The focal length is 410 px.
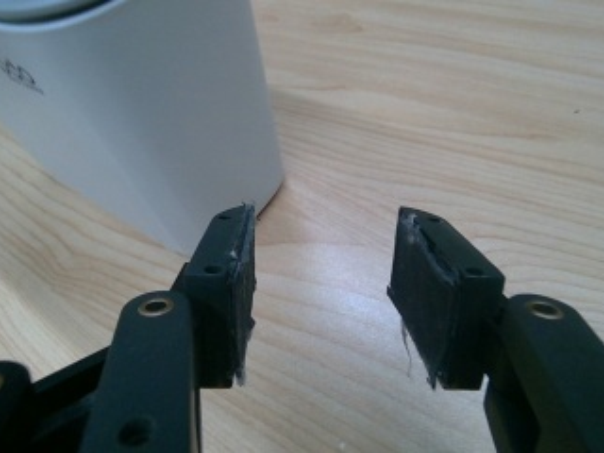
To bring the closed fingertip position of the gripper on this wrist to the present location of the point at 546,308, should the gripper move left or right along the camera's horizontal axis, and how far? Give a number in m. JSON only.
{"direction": "right", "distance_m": 0.037}

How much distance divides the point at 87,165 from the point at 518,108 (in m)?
0.206

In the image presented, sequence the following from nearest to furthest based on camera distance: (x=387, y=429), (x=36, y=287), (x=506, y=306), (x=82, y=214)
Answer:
(x=506, y=306) → (x=387, y=429) → (x=36, y=287) → (x=82, y=214)

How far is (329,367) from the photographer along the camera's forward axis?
14.8 centimetres

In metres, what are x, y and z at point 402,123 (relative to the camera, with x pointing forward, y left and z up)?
(0.218, -0.053, 0.054)

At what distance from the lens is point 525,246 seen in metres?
0.166

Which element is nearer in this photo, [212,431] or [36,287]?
[212,431]

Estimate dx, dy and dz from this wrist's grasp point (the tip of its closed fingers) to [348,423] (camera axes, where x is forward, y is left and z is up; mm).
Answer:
(24, -9, -57)

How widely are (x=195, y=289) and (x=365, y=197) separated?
129mm

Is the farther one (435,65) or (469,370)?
(435,65)

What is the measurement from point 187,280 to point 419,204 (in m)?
0.133

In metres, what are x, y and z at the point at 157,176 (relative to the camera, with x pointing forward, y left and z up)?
(0.137, 0.049, 0.017)

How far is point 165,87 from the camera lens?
0.118 metres

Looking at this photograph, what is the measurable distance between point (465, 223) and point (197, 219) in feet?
0.366

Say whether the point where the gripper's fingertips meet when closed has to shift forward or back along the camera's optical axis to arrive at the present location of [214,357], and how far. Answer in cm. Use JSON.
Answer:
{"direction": "back", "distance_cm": 3.3}

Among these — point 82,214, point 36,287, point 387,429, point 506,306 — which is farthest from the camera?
point 82,214

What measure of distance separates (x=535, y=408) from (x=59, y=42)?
121 millimetres

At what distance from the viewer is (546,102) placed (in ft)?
0.699

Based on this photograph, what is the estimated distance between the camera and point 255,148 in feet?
0.547

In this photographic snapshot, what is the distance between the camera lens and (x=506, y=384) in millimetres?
71

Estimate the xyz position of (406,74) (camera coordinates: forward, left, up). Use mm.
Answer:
(242, -61, 89)

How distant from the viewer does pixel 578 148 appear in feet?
0.631

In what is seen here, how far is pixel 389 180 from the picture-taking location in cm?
19.6

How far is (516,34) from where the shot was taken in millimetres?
253

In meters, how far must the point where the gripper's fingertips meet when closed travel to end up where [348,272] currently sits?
0.059

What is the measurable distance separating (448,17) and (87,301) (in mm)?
275

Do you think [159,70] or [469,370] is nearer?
[469,370]
